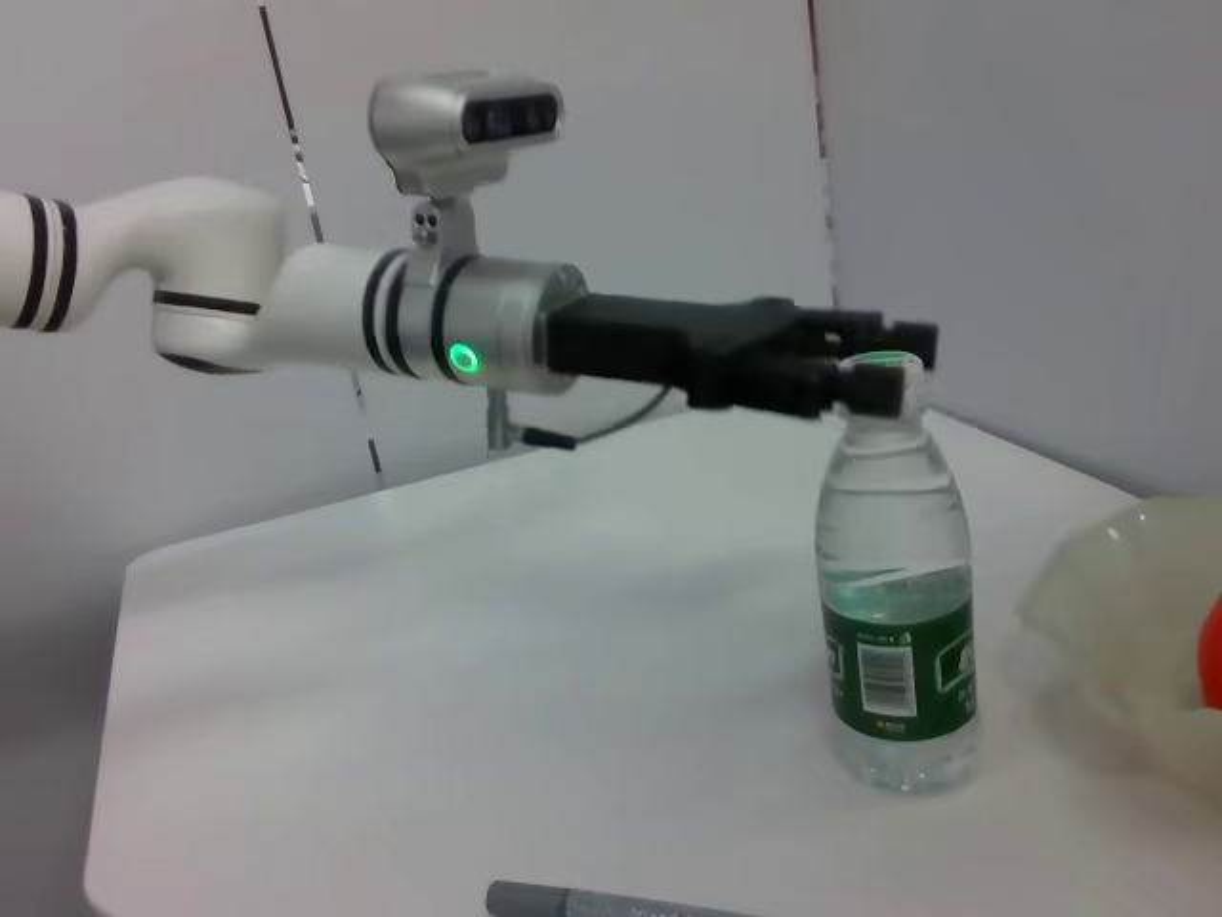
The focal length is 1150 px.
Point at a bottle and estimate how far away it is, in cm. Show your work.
Pixel: (894, 593)
Edge pixels: (883, 351), (905, 790)
Size in the image = sqrt((905 - 883)**2 + (790 - 351)**2) = 440 px
Physical size ~ 18.0 cm
Depth = focal length * physical size / size in the image = 1150 * 18.0 / 440 = 47.0 cm
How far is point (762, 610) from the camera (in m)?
0.64
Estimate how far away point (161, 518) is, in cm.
86.5
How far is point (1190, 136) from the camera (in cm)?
60.6
